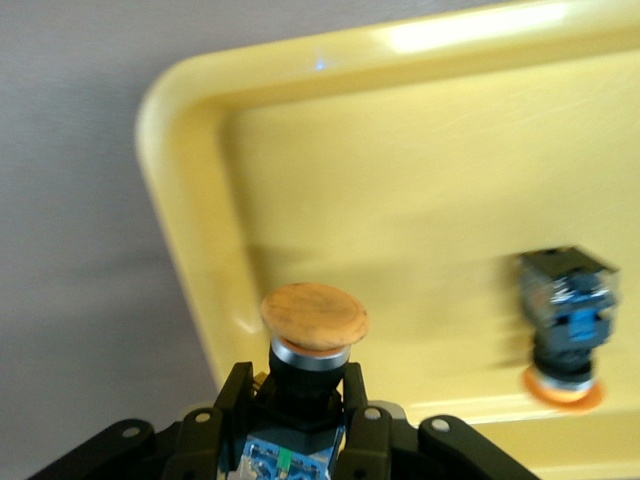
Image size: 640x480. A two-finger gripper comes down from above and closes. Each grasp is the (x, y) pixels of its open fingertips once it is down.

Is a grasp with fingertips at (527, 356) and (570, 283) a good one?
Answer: No

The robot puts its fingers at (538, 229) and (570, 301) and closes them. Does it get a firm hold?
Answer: No

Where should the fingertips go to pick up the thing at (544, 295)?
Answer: [[506, 275], [606, 257]]

